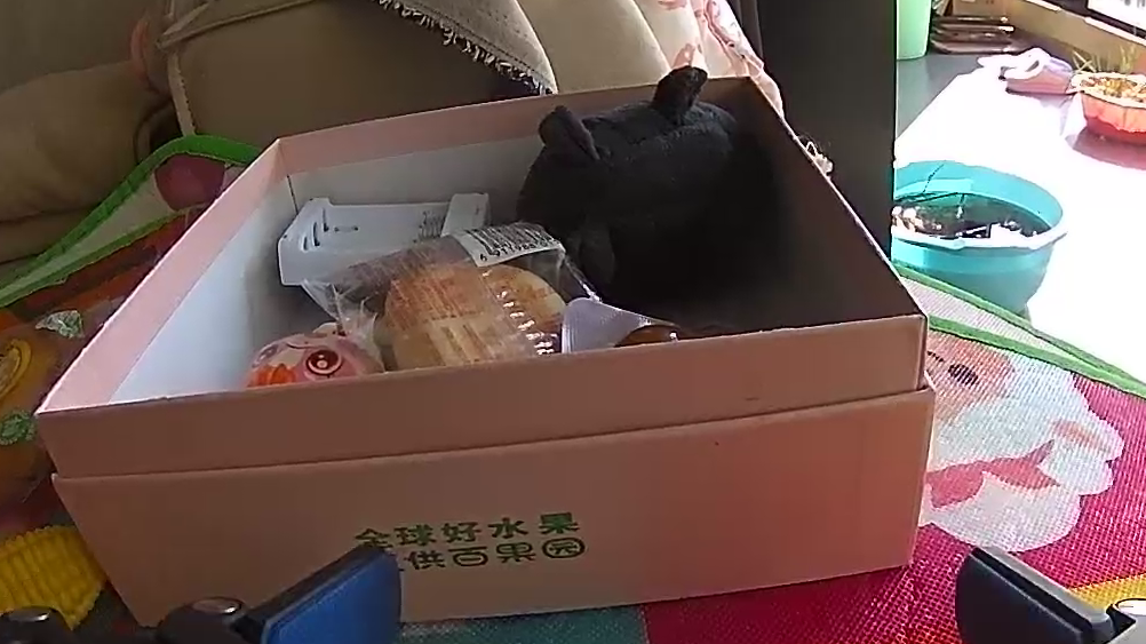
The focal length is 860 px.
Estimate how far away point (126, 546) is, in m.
0.17
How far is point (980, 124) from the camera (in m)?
2.15
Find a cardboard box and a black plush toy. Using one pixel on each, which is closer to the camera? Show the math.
Cardboard box: at (766, 454), depth ≈ 16.9 cm
Black plush toy: at (652, 190), depth ≈ 26.7 cm
Depths: 16.9 < 26.7
Answer: cardboard box
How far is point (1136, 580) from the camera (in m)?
0.18
